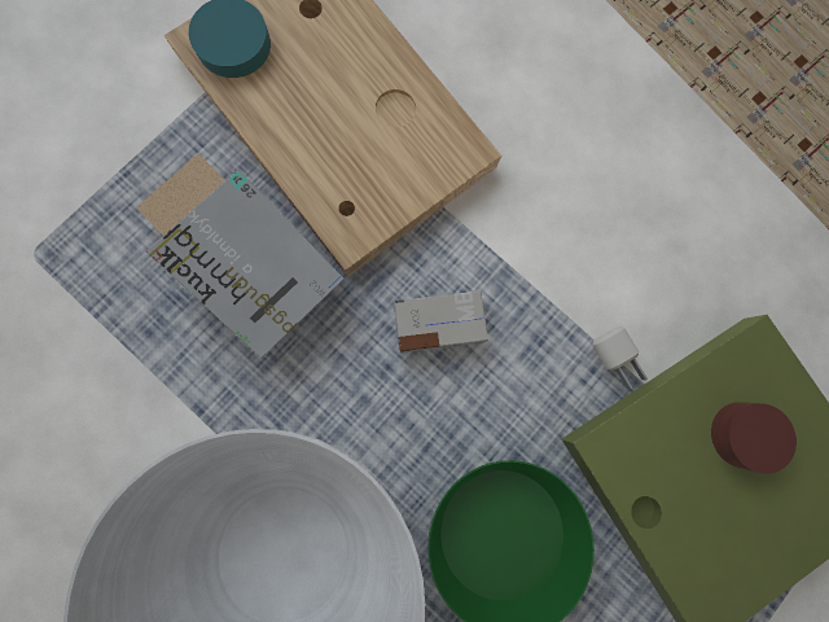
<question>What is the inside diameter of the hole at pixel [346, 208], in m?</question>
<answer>0.011 metres</answer>
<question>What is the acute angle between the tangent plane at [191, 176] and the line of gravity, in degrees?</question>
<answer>90°</answer>
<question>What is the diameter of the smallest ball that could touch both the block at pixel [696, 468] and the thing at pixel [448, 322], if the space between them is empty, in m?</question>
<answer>0.086 metres</answer>
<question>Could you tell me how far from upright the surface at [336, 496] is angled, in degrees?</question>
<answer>43°</answer>
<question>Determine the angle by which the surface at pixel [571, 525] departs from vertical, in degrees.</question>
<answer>22°</answer>
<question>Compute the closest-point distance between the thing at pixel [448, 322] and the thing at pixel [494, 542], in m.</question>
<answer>0.077 metres</answer>
